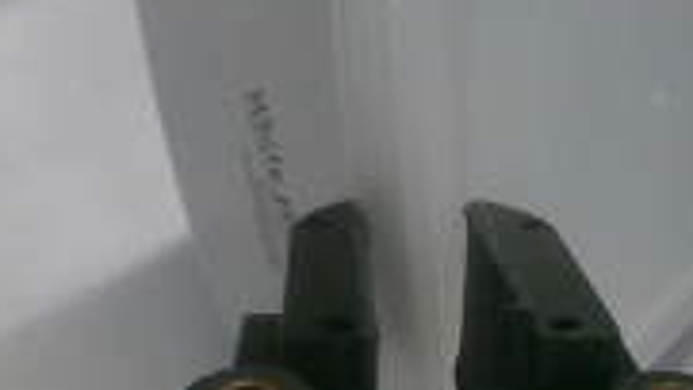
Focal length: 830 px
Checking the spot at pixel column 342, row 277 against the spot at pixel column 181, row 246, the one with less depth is the spot at pixel column 342, row 277.
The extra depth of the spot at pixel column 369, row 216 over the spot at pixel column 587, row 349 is 3.1 cm.
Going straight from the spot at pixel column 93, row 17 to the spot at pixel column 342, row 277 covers 15.8 cm.
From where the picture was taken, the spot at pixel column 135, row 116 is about 20.8 cm away.
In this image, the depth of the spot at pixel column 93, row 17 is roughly 22.4 cm.
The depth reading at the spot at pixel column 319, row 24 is 10.8 cm.
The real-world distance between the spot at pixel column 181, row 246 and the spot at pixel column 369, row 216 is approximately 9.0 cm.
